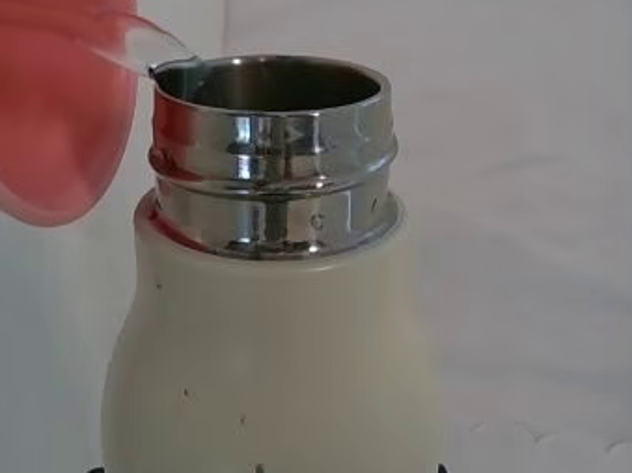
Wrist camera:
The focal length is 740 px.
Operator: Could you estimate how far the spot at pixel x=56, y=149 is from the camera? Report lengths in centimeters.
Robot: 14.1 centimeters.
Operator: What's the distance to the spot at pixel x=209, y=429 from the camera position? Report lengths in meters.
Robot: 0.121 meters.
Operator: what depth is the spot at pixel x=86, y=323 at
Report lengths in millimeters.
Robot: 307 millimeters.
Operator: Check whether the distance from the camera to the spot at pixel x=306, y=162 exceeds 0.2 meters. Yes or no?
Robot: No.
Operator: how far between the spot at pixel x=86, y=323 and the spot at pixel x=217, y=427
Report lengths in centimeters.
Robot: 20.3 centimeters.
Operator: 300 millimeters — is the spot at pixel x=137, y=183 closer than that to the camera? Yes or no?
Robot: No.
